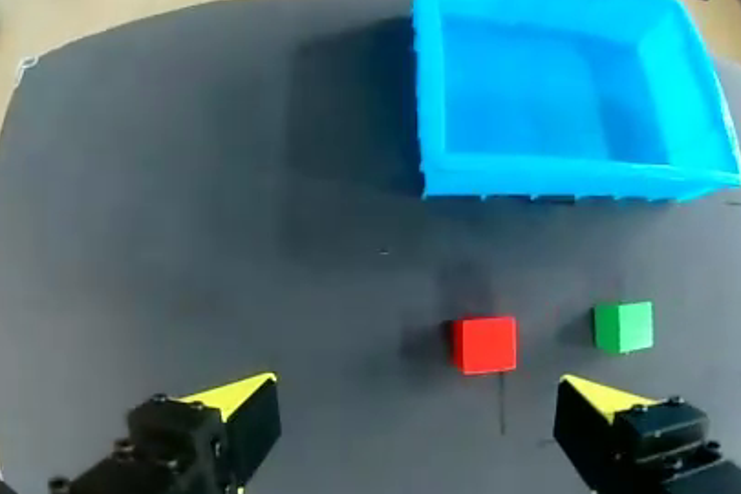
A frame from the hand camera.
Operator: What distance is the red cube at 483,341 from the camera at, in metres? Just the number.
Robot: 0.200
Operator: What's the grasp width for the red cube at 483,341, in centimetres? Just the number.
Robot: 3.3
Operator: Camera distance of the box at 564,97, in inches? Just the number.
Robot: 10.3
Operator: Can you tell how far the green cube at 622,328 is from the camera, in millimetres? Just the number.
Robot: 208
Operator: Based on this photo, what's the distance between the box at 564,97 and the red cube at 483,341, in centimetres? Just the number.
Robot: 18.8
